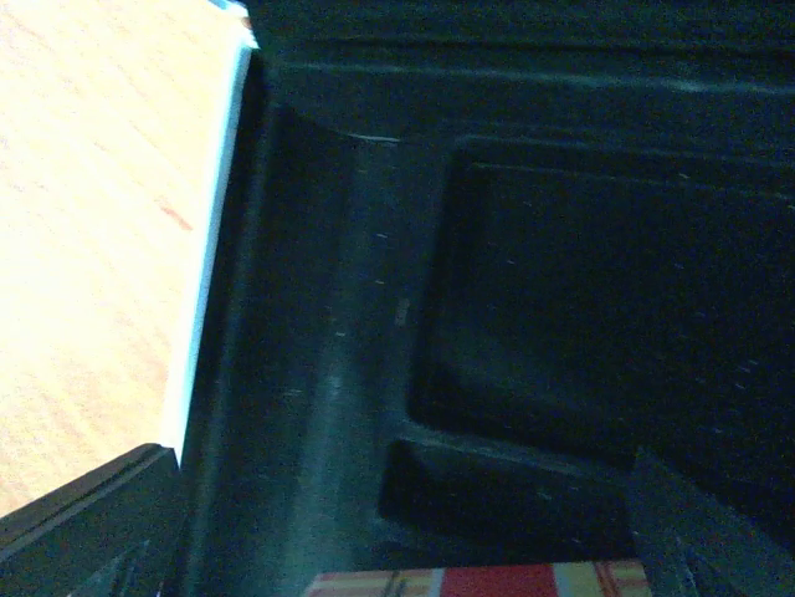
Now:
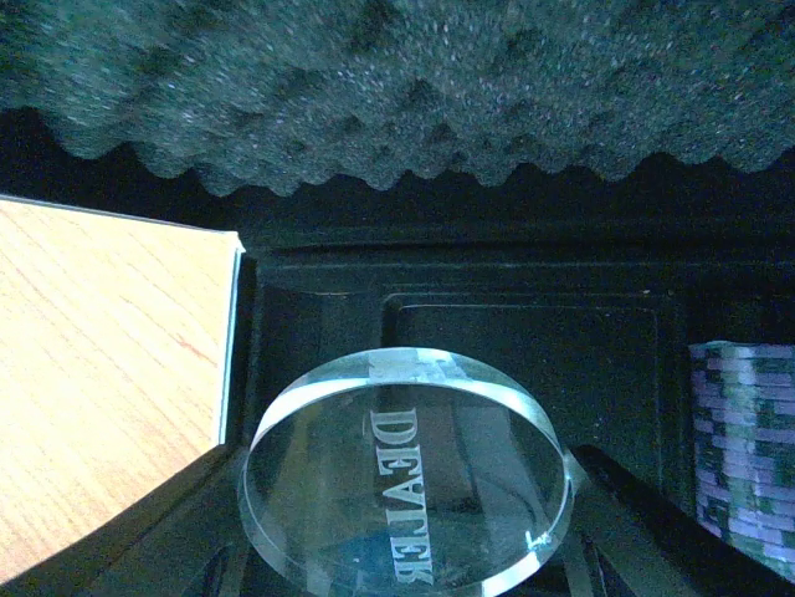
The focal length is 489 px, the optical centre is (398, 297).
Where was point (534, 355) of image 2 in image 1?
[672, 263]
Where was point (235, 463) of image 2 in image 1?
on the gripper
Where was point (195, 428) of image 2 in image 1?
[174, 319]
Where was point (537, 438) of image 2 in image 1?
moved
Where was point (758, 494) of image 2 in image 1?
out of view
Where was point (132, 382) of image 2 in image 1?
[99, 252]
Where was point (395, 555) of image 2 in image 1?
out of view
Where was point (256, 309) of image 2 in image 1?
[259, 153]
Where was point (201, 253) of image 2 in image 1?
[196, 85]
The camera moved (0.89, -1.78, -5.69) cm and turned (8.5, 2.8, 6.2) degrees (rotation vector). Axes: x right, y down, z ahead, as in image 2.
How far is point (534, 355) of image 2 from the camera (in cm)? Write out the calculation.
Same point in image 1: (672, 263)
Lens distortion: small
With the camera's turn undone = (672, 263) rotated by (-8.5, -2.8, -6.2) degrees = (639, 308)
Parallax in x = 639 − 534 = 105 px
Pixels from centre = 639 − 398 = 241 px
Depth = (focal length × move right − pixels from centre × move ahead) ÷ parallax = (489 × 0.89 − 241 × (-5.69)) ÷ 105 = (435.21 − (-1371.29)) ÷ 105 = 1806.5 ÷ 105 = 17.2 cm
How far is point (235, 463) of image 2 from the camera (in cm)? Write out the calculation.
Same point in image 1: it moves with the camera, so can't triangulate
Estimated depth ≈ 8.8 cm
